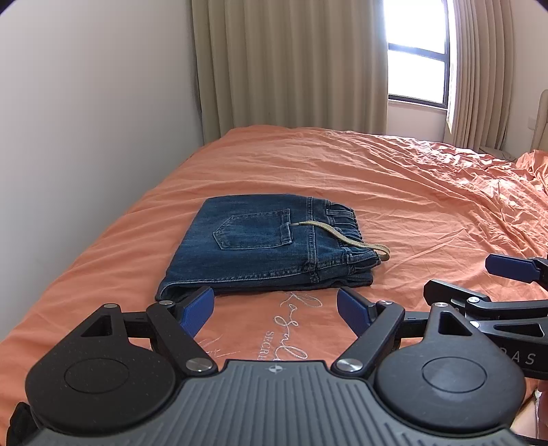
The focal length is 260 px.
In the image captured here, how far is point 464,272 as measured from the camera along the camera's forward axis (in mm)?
381

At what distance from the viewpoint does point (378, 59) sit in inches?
56.64

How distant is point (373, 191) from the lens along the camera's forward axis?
65.6 centimetres

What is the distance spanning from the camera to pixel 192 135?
1877mm

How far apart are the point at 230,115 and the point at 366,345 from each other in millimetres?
2142

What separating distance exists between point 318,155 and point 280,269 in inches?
25.03

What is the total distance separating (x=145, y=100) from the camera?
122.0cm

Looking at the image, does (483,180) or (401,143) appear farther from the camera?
(401,143)

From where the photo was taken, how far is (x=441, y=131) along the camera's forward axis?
1751mm

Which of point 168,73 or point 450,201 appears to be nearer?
point 450,201

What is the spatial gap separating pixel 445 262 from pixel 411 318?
1.372ft

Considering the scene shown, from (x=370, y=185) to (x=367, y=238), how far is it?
25.4cm

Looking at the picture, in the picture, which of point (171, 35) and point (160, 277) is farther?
point (171, 35)

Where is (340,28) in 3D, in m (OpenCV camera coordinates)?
(0.441, -1.435, 1.373)

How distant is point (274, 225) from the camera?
1.530 ft

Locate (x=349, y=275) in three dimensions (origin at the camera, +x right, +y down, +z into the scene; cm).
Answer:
(10.8, 7.2, 38.0)

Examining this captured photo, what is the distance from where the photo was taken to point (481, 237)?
461mm
